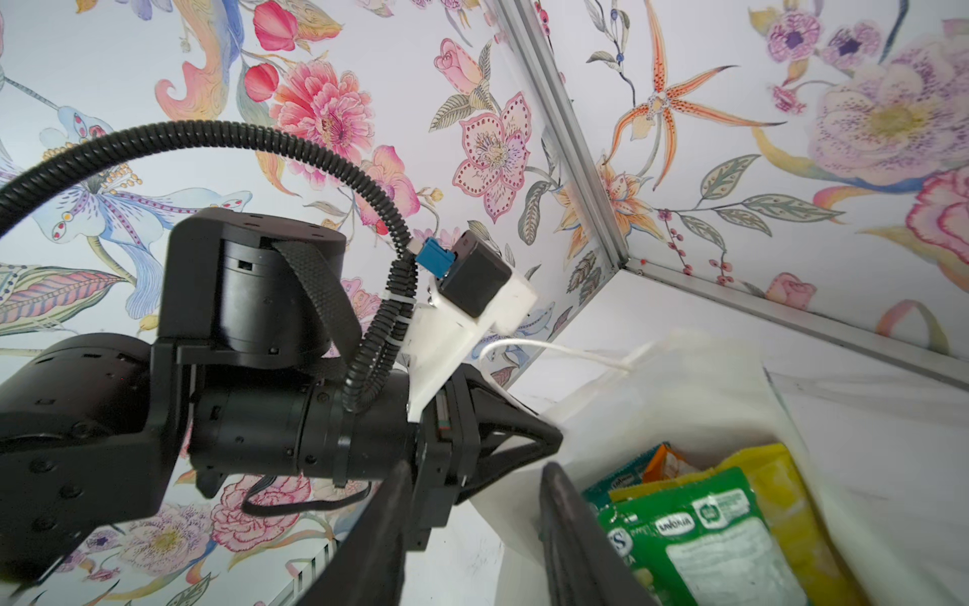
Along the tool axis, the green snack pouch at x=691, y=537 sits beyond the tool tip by 6.4 cm.
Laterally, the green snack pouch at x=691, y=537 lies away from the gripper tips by 14.3 cm right.
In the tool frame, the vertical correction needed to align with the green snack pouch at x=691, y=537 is 14.5 cm down.
